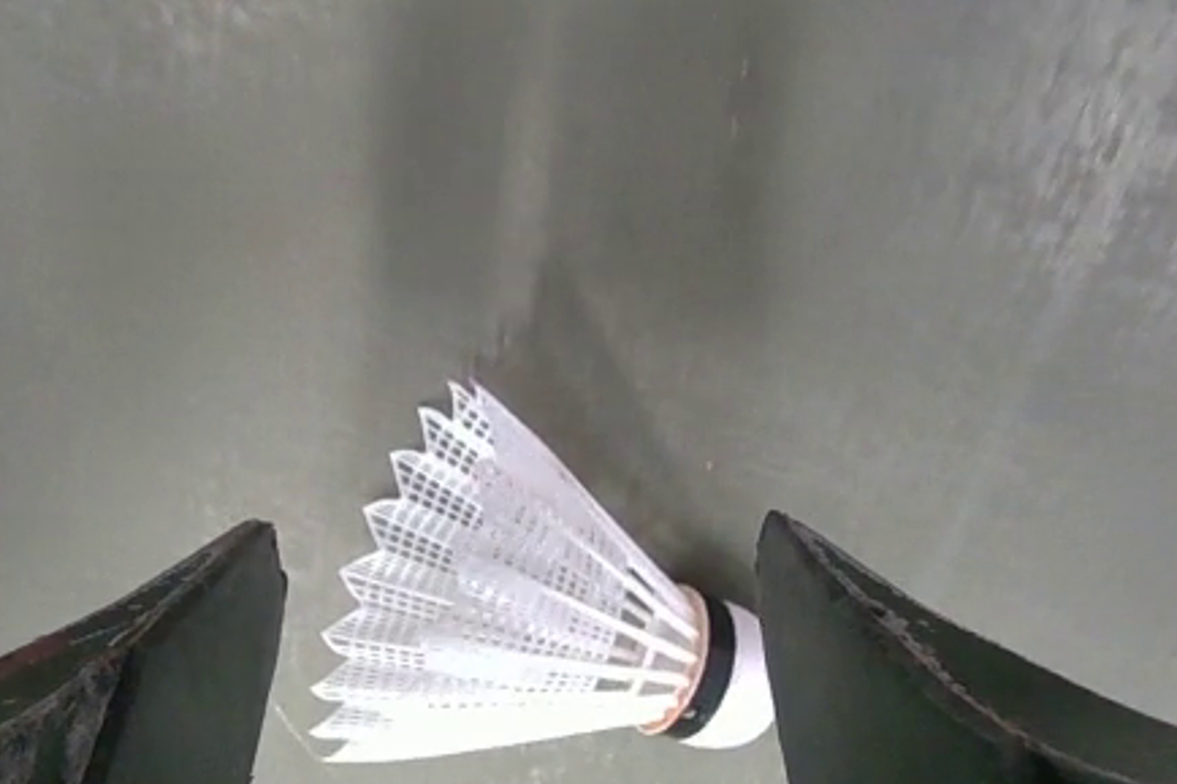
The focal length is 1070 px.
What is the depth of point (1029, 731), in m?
0.078
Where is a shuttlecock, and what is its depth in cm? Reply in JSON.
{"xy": [519, 644], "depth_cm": 18.0}
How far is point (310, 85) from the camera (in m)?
0.170
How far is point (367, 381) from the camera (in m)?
0.194
